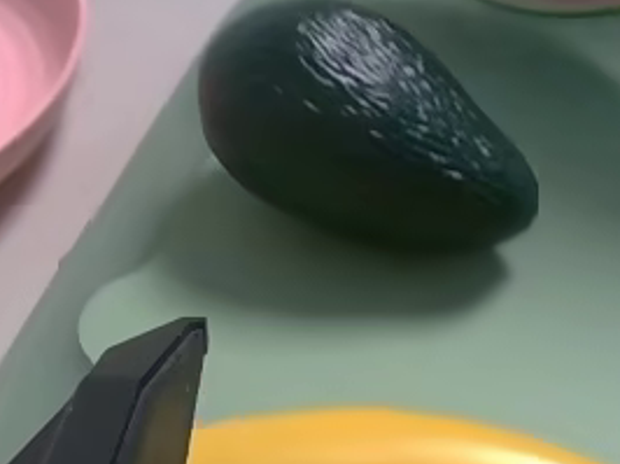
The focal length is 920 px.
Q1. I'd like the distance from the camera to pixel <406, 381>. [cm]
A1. It's roughly 23.1 cm from the lens.

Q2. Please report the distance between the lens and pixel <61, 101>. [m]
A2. Around 0.283 m.

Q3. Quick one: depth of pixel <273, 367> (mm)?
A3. It's roughly 235 mm from the lens.

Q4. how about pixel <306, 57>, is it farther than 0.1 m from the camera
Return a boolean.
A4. True

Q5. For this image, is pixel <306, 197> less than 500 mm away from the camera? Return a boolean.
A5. True

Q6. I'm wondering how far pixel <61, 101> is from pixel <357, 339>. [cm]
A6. They're about 11.6 cm apart.

